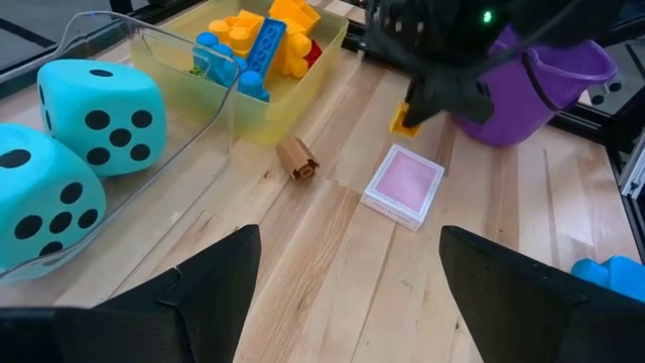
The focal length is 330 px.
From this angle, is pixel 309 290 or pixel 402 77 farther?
pixel 402 77

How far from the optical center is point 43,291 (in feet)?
0.79

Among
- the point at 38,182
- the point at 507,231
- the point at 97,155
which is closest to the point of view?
the point at 38,182

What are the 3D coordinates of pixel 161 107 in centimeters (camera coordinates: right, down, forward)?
(-14.4, -6.9, 28.8)

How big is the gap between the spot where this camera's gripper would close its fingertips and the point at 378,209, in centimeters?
23.8

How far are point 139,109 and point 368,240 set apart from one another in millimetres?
235

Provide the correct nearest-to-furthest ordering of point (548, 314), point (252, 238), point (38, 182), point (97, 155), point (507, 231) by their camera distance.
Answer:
point (548, 314) → point (252, 238) → point (38, 182) → point (97, 155) → point (507, 231)

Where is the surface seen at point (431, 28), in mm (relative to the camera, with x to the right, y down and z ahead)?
(90, -131, 272)

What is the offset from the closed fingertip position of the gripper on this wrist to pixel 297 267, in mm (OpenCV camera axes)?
(-34, 54, 180)

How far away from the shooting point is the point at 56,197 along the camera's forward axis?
0.727 ft

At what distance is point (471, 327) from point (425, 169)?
11.76 inches

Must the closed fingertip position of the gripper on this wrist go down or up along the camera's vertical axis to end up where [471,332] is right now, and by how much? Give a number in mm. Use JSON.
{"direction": "down", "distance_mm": 22}

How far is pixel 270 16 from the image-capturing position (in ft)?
1.56

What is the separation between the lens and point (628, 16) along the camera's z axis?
0.41 meters

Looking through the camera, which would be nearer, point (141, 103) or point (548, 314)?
point (548, 314)

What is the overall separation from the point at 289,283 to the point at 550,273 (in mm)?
232

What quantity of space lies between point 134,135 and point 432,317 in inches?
11.83

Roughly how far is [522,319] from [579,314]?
0.050 ft

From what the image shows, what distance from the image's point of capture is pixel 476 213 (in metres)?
0.37

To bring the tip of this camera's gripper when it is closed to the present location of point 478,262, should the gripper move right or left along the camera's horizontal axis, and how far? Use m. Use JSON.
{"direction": "right", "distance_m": 0.030}

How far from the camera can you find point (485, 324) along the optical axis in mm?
82

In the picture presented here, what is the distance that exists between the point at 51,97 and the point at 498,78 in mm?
432

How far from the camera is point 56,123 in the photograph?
9.64 inches

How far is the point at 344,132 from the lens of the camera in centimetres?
41.9

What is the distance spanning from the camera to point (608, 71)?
0.36 m

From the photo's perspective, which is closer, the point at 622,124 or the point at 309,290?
the point at 309,290

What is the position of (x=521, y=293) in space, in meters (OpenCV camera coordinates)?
(0.042, 0.023, 0.069)
